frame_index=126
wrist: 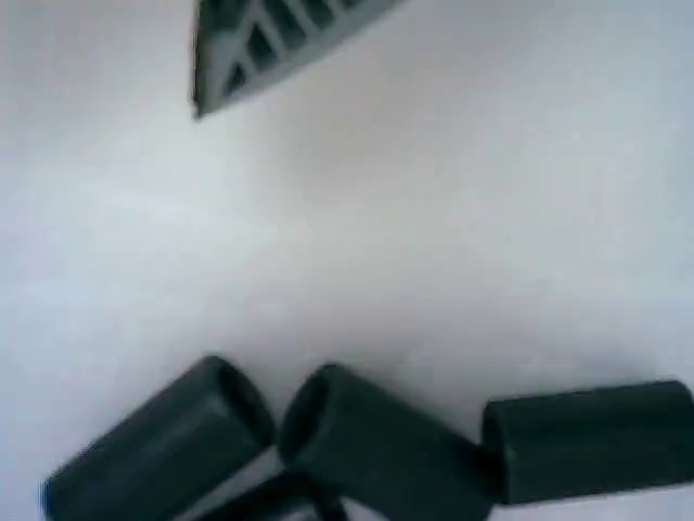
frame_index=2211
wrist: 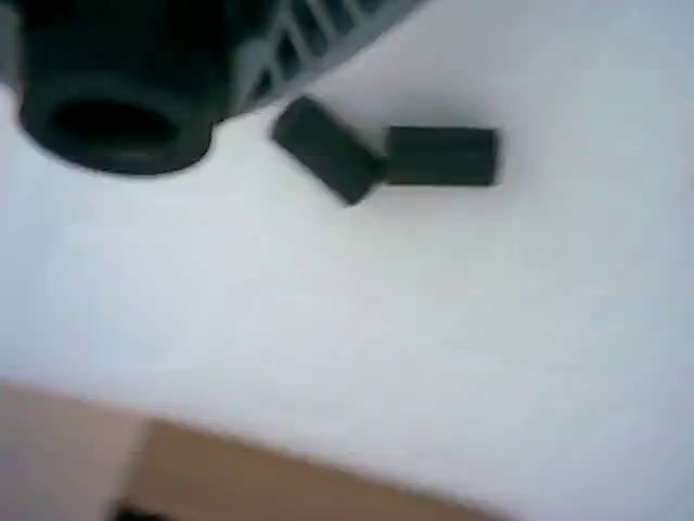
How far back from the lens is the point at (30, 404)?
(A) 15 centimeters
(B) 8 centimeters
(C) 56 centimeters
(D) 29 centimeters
(D) 29 centimeters
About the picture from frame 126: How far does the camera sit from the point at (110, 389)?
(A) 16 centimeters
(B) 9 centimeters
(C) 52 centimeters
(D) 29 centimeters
(A) 16 centimeters
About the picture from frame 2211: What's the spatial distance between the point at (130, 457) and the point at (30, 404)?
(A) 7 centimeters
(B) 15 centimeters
(A) 7 centimeters
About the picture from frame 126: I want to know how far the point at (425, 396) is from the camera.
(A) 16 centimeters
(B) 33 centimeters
(A) 16 centimeters
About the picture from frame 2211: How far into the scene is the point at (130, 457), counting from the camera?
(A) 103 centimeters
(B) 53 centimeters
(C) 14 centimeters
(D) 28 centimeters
(D) 28 centimeters
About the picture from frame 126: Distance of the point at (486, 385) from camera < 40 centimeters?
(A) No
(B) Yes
(B) Yes
